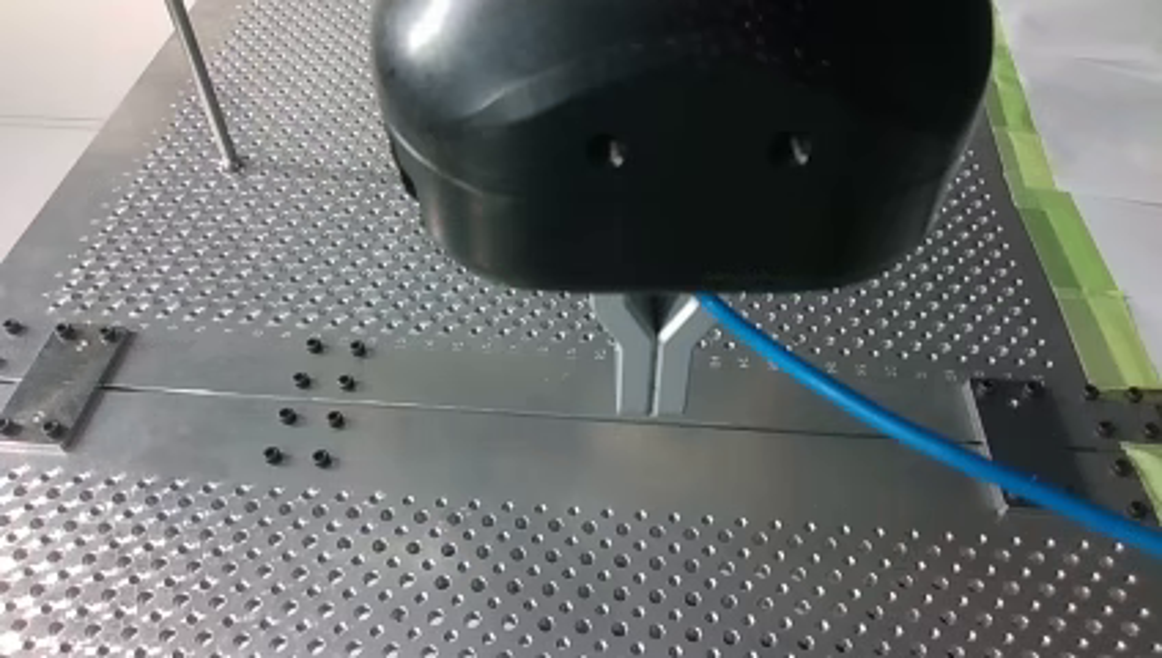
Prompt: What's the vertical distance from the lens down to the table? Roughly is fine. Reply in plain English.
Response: The lens's height over the table is 17 inches.

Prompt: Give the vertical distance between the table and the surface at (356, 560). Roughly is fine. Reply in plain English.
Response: Relative to the table, the height of the surface at (356, 560) is 0 inches.

